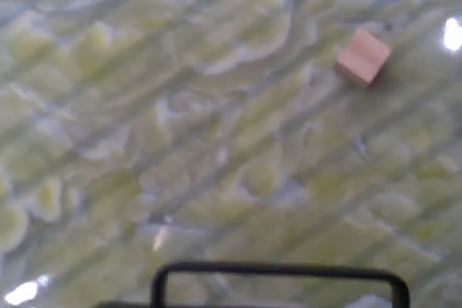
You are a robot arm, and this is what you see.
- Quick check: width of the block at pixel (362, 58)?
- 3.0 centimeters
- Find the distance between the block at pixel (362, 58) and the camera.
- 42.0 centimeters
